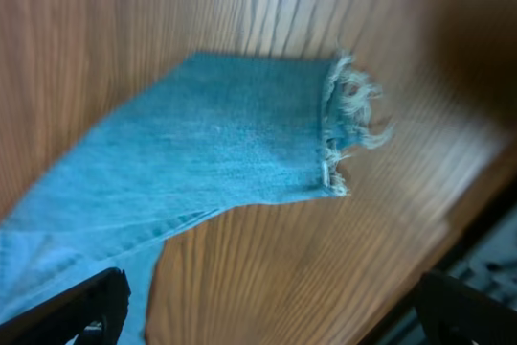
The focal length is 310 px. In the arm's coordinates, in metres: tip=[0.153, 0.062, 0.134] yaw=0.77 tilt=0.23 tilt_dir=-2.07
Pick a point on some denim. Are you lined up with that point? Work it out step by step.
Denim: pixel (227, 139)
Going straight down, the gripper lands at: (315, 134)
Gap right in the picture ~ -0.065 m
Gap up in the picture ~ -0.014 m
Picture right, in the arm's axes = (cos(yaw), sin(yaw)) = (cos(0.77), sin(0.77)) = (0.718, 0.696)
Picture up, in the arm's axes = (-sin(yaw), cos(yaw)) = (-0.696, 0.718)
Move = gap right * picture right + gap up * picture up = -0.065 * (0.718, 0.696) + (-0.014) * (-0.696, 0.718) = (-0.037, -0.055) m
Target = tip + move = (0.153, 0.062) + (-0.037, -0.055) = (0.116, 0.007) m
Length of the move = sqrt((-0.037)**2 + (-0.055)**2) = 0.066 m
Lined up (within 0.02 m)? 0.066 >= 0.02, so no
